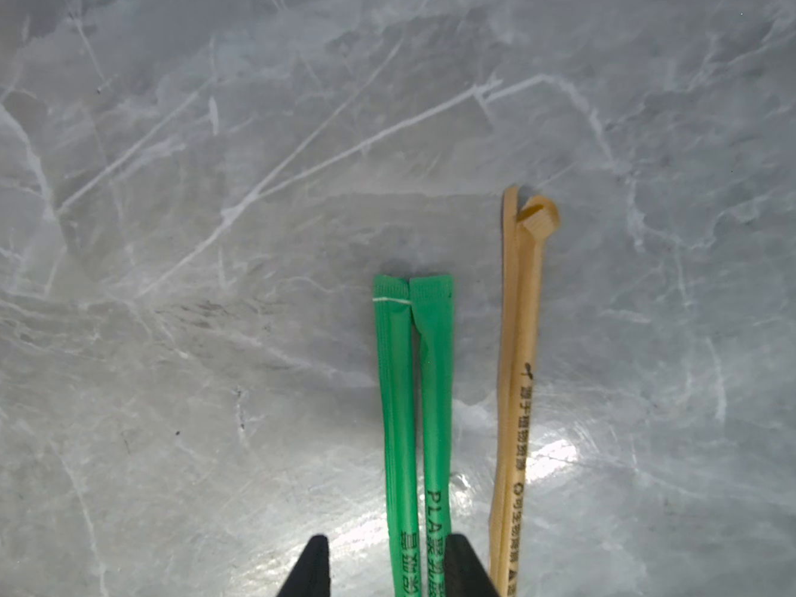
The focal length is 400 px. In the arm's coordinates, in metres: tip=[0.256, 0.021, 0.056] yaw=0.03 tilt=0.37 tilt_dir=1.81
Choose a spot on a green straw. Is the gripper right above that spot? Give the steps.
Green straw: at (432, 310)
Going straight down, the gripper lands at: (400, 474)
Gap right in the picture ≈ 0.010 m
Gap up in the picture ≈ 0.054 m
Picture right, in the arm's axes = (cos(yaw), sin(yaw)) = (cos(0.03), sin(0.03)) = (1.000, 0.030)
Picture up, in the arm's axes = (-sin(yaw), cos(yaw)) = (-0.030, 1.000)
Move = gap right × picture right + gap up × picture up = 0.010 × (1.000, 0.030) + 0.054 × (-0.030, 1.000) = (0.008, 0.054) m
Target = tip + move = (0.256, 0.021) + (0.008, 0.054) = (0.264, 0.075) m
Distance to move = √(0.008² + 0.054²) = 0.055 m
Lined up (within 0.02 m)? 0.055 ≥ 0.02, so no
